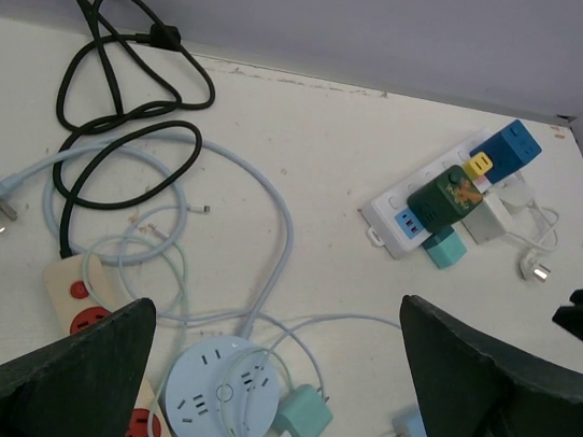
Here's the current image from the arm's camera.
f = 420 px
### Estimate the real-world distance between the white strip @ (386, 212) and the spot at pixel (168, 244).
Around 256 millimeters.

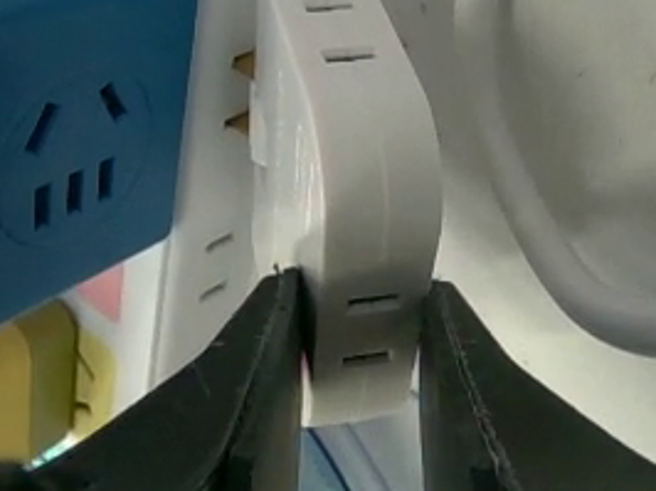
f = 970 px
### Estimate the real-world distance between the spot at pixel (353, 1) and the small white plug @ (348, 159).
Around 29 millimeters.

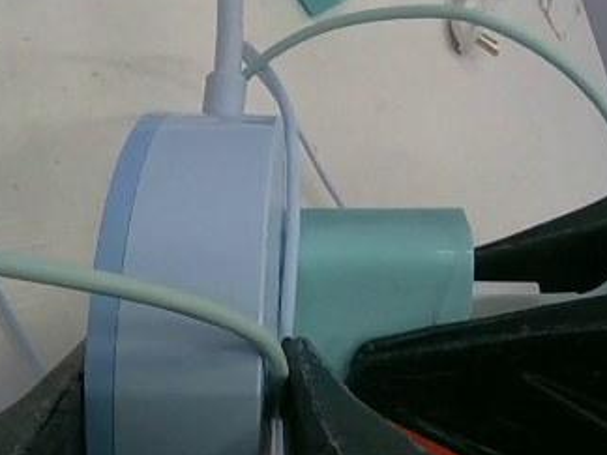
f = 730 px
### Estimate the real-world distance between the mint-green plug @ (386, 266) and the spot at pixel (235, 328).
Around 56 millimeters.

